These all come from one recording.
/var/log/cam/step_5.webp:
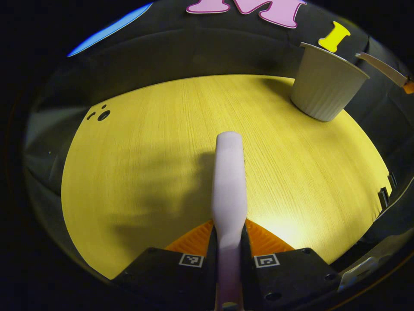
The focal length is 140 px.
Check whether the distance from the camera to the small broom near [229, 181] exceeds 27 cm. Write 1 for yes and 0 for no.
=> 0
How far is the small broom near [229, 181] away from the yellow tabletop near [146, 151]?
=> Approximately 16.8 cm.
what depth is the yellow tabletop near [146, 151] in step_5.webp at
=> Approximately 22.5 cm.
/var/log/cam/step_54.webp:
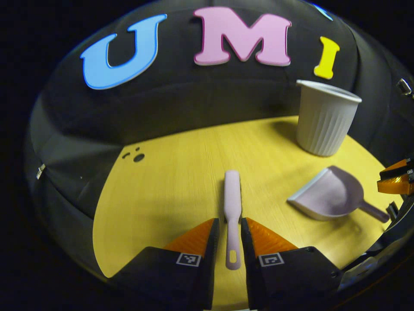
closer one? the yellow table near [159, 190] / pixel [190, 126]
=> The yellow table near [159, 190].
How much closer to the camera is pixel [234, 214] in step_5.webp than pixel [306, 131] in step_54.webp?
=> 22.7 cm.
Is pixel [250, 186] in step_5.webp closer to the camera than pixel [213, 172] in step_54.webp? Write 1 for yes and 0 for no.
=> 1
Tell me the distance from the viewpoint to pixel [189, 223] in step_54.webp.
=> Approximately 24.3 cm.
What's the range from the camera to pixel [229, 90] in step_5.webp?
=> Approximately 31.8 cm.
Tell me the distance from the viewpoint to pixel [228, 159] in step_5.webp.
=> Approximately 13.7 cm.
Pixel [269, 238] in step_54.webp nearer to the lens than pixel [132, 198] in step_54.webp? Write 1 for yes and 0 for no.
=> 1
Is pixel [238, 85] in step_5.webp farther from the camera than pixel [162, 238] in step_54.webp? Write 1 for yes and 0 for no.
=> 1
